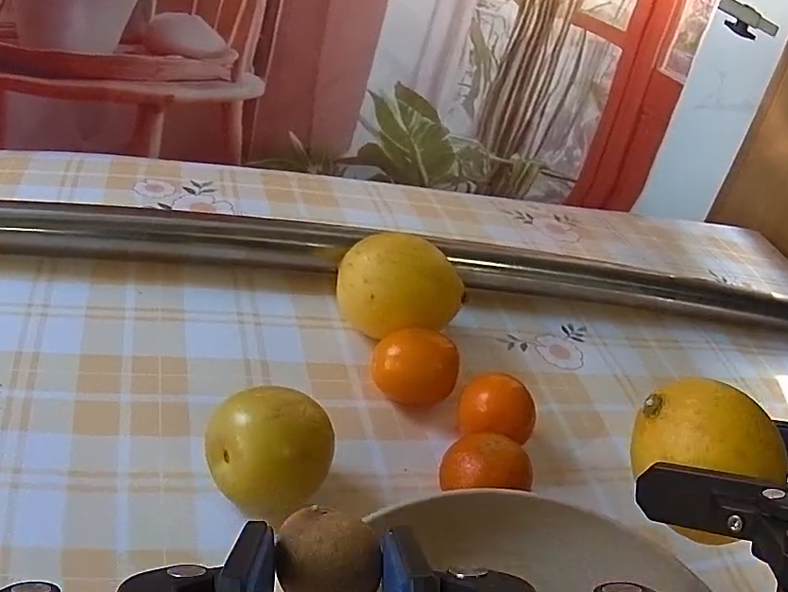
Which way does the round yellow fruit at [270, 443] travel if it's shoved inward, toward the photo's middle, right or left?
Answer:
Right
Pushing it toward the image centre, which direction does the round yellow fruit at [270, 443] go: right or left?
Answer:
Right
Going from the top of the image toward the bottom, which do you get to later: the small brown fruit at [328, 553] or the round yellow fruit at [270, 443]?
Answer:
The small brown fruit
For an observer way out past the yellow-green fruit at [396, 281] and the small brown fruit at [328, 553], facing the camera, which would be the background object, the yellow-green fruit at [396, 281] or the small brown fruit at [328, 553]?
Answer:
The small brown fruit
